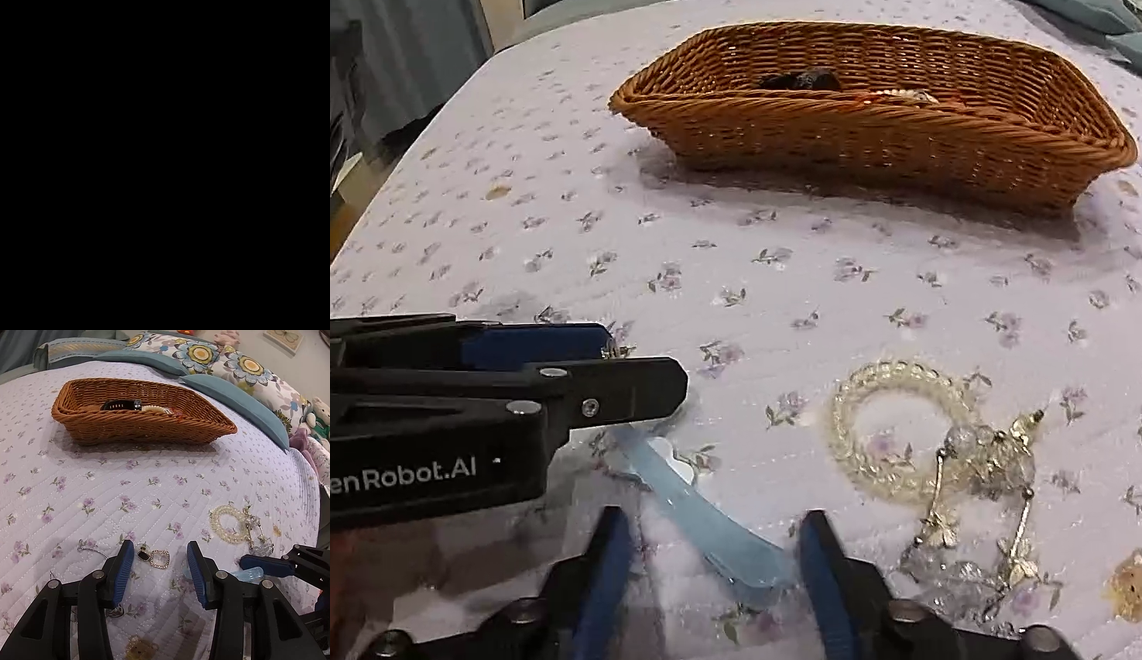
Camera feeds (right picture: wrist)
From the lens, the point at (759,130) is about twenty-three centimetres away.
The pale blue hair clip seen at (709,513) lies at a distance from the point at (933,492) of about seven centimetres.
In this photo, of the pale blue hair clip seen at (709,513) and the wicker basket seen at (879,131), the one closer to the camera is the pale blue hair clip.
